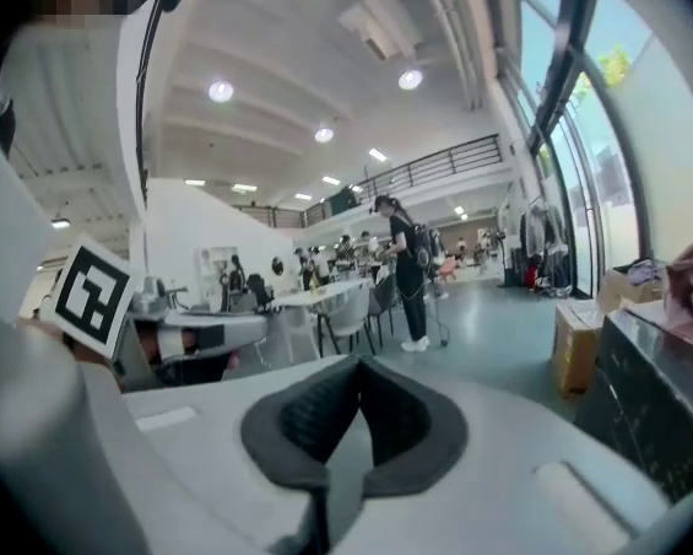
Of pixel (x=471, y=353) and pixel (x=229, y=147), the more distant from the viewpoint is pixel (x=229, y=147).
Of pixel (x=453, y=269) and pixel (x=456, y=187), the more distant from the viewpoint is pixel (x=453, y=269).
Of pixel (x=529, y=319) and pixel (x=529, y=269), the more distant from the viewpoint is pixel (x=529, y=269).
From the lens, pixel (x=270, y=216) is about 17.4 ft away.
